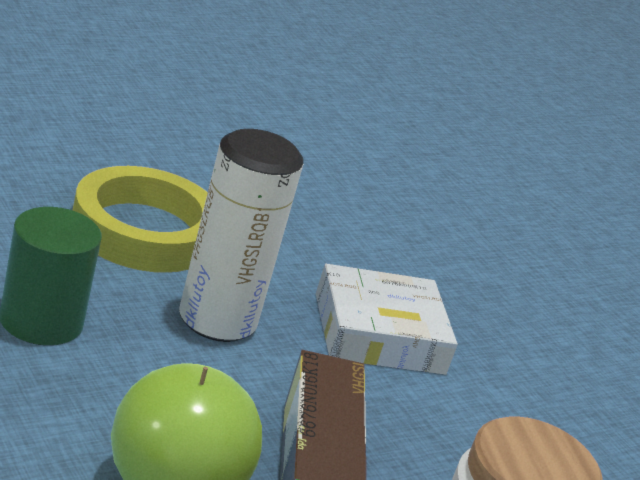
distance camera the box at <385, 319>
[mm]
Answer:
around 886 millimeters
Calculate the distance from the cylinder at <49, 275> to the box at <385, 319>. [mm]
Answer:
around 230 millimeters
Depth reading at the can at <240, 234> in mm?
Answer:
around 818 millimeters
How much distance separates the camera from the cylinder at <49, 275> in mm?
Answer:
around 785 millimeters
